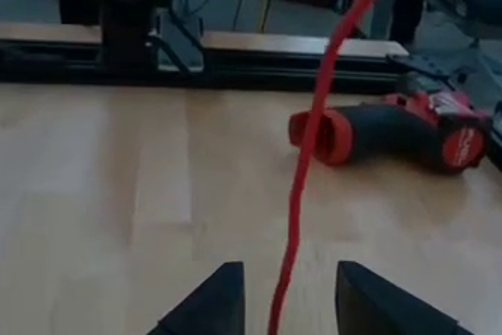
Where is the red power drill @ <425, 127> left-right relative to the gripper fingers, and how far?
15.0cm right.
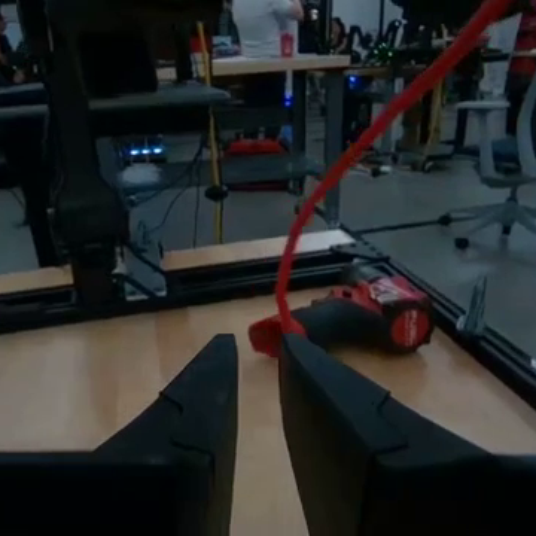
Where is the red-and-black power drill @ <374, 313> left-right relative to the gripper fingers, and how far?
14.6cm right.
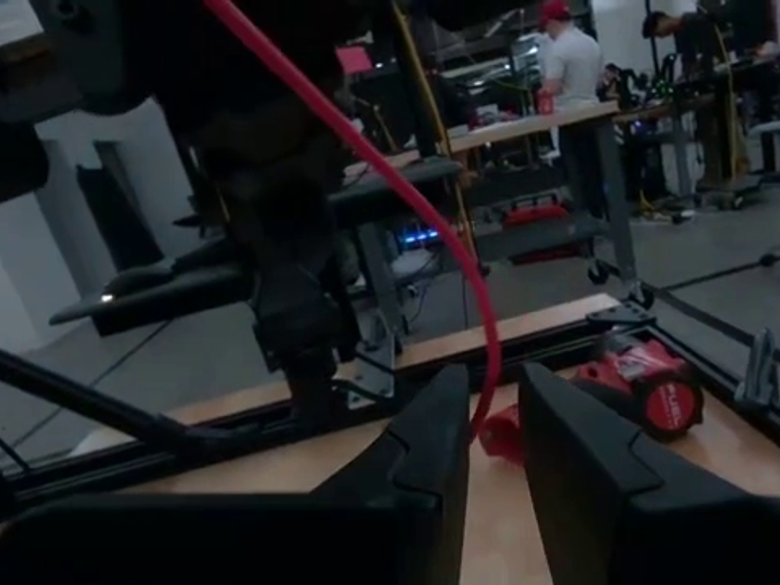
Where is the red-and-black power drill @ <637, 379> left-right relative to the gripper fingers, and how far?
13.8cm right.
